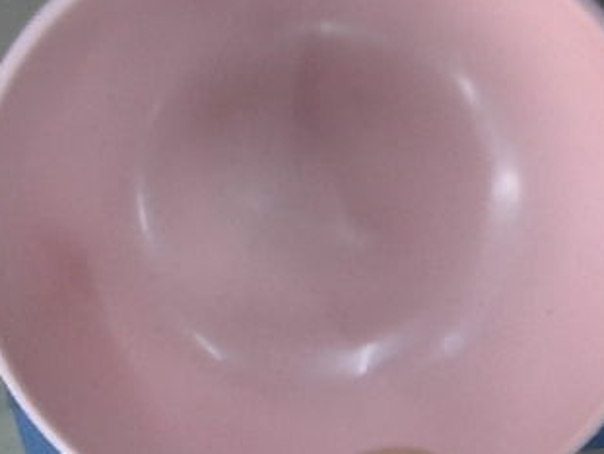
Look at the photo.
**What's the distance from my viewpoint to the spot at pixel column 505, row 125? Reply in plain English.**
The camera is 8.8 inches from the spot at pixel column 505, row 125.

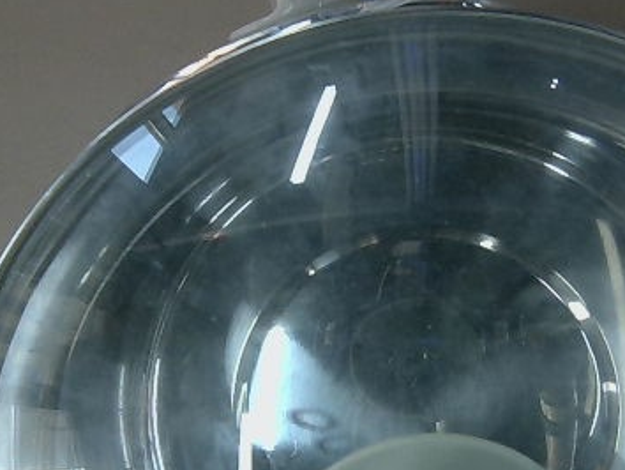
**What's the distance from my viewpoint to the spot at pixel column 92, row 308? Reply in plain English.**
The camera is 8.1 inches from the spot at pixel column 92, row 308.

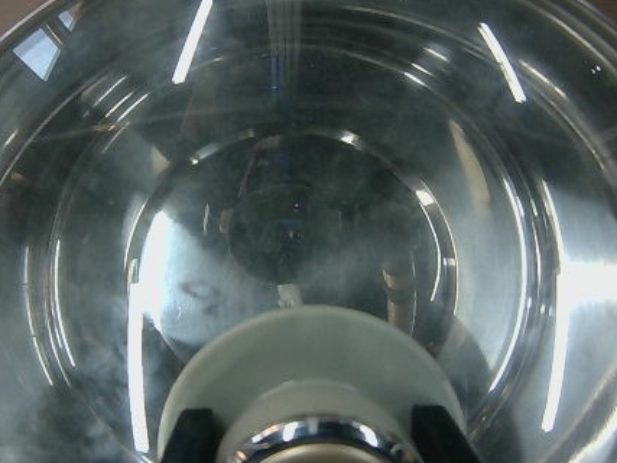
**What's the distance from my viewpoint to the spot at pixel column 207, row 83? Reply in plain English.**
The camera is 8.5 inches from the spot at pixel column 207, row 83.

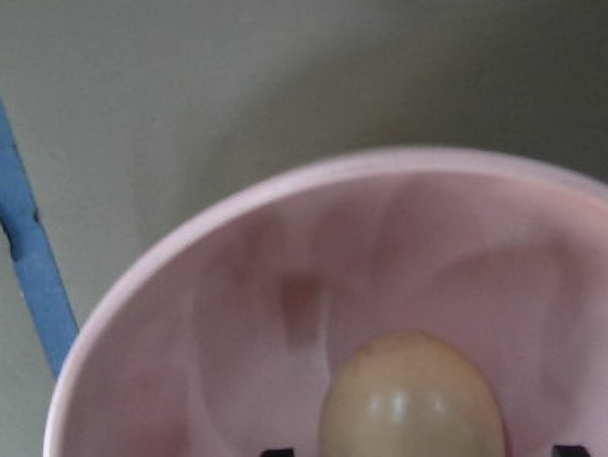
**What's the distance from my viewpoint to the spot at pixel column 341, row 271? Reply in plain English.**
The camera is 6.3 inches from the spot at pixel column 341, row 271.

